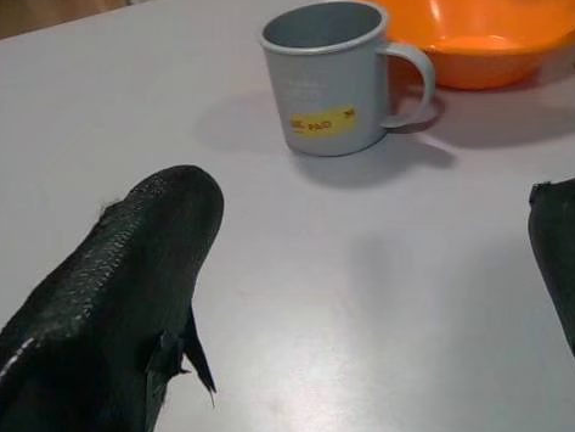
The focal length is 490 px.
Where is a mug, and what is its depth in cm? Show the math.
Location: (326, 49)
Edges: (274, 93), (423, 54)
Size in pixels = √((423 − 274)² + (93 − 54)²) = 154 px
Physical size ≈ 9.2 cm
Distance from the camera = focal length × physical size / size in pixels = 490 × 9.2 / 154 = 29.3 cm
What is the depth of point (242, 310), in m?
0.239
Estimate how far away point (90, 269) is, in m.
0.063
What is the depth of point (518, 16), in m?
0.404
